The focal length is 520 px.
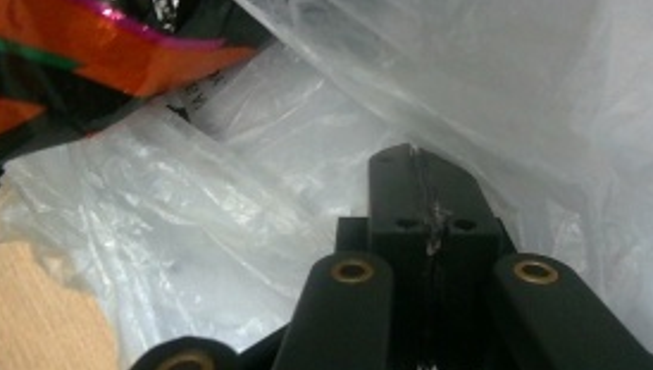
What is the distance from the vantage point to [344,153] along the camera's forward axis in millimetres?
132

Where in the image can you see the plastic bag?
(599, 60)

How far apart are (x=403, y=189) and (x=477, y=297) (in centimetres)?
2.3

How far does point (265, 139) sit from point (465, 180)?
0.061 meters

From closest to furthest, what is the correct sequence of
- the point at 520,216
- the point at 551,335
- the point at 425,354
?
the point at 551,335 → the point at 425,354 → the point at 520,216

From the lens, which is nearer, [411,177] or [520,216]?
[411,177]

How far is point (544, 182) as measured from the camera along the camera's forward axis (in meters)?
0.124

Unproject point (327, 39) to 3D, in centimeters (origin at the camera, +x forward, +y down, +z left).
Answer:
(12.6, -3.6, 0.0)

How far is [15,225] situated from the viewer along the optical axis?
143mm

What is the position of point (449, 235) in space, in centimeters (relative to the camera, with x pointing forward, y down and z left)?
(7.7, 0.7, -1.9)

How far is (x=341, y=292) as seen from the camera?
69mm

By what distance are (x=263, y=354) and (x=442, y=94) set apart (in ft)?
0.275

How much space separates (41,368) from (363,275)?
0.354ft

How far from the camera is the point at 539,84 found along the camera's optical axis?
0.130 meters

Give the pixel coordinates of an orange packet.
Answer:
(60,13)

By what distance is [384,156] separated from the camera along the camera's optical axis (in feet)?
0.371

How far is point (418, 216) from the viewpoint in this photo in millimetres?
83

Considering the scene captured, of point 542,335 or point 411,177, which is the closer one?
point 542,335

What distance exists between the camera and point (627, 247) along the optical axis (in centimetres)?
12.3
